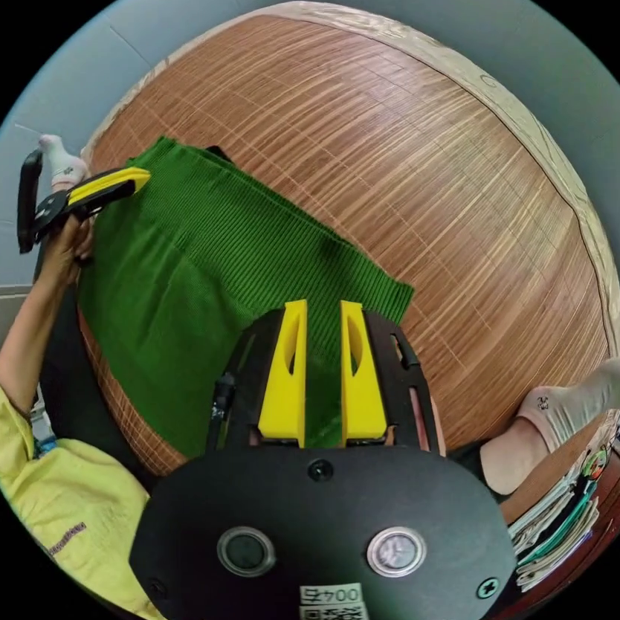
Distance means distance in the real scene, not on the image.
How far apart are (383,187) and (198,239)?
8.47 inches

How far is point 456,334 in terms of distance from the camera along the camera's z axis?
20.2 centimetres

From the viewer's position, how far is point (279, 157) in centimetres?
21.1

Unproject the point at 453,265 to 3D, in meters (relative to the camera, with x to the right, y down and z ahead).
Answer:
(0.161, -0.052, 0.198)

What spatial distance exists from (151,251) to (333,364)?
264mm

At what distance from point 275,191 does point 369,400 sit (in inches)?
9.02

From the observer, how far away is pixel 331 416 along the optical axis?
0.205 m

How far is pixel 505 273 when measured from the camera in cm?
18.8

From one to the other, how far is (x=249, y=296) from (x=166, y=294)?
0.115 m

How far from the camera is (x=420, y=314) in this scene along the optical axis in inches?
8.10

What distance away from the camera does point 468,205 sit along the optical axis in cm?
18.9

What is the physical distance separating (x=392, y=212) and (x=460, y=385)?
0.728ft

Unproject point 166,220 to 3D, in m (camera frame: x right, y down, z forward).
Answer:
(-0.182, -0.112, 0.214)

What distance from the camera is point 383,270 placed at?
0.202 metres

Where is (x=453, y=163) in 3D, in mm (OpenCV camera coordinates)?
(179, -190, 187)

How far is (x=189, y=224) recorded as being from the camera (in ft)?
0.691

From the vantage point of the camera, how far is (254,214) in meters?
0.204

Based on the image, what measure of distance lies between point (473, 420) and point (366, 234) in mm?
287
